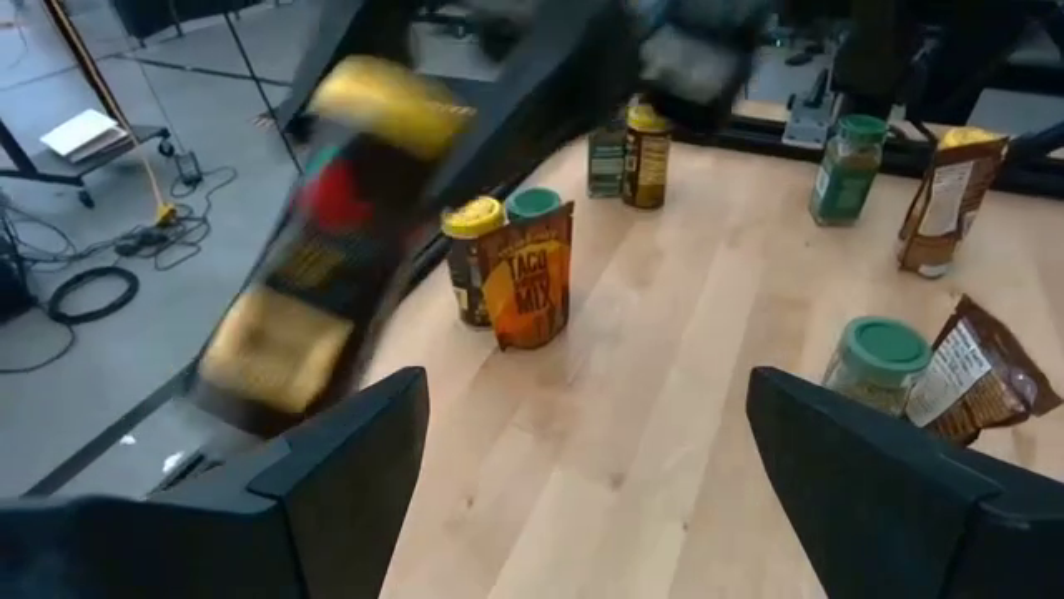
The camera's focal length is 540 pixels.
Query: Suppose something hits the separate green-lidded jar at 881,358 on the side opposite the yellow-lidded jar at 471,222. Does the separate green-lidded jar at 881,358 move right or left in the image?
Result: left
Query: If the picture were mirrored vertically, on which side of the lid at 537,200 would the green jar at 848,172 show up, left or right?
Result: right
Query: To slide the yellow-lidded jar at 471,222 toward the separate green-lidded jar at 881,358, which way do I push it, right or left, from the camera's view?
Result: right
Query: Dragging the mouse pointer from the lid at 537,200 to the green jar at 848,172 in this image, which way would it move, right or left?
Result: right
